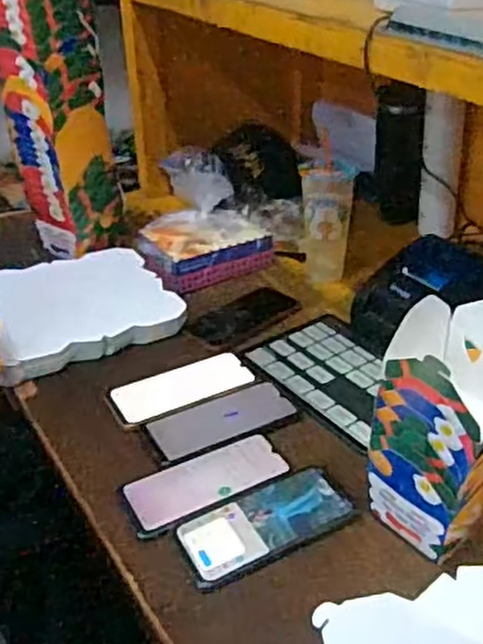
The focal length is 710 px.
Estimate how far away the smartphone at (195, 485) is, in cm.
72.5
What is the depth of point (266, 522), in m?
0.68
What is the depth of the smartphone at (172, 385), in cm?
86.1
